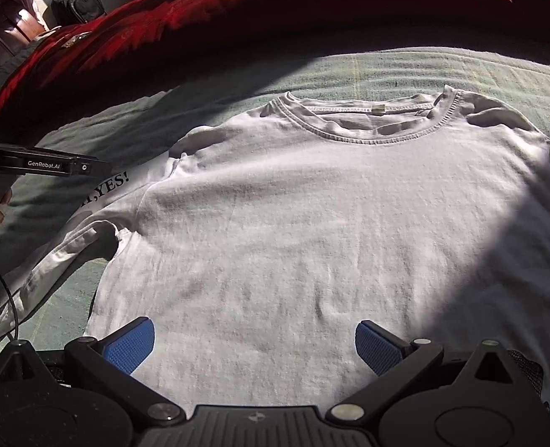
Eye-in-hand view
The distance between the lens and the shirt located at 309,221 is 24.3 cm.
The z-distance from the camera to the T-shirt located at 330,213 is 24.2 cm.
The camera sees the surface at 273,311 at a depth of 20.8 cm.
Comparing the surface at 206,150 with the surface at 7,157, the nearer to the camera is the surface at 7,157.
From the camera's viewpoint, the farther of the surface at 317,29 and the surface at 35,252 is the surface at 317,29.
